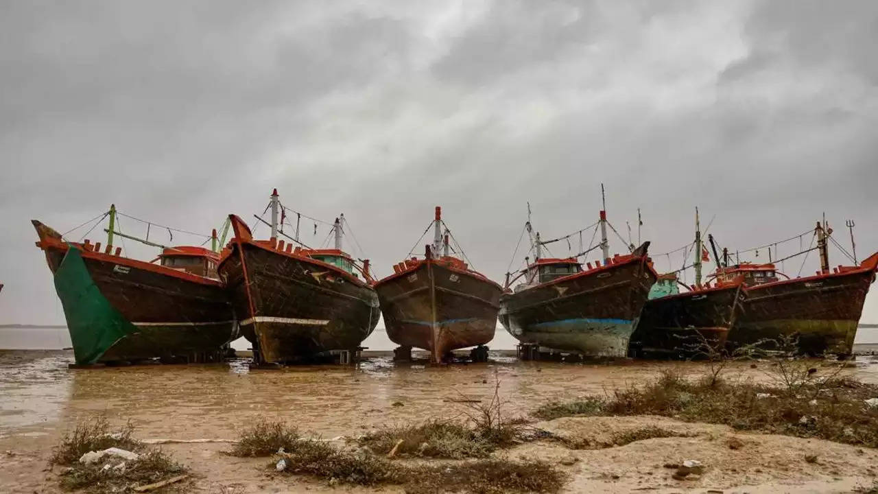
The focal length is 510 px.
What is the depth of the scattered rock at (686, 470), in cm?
421.5
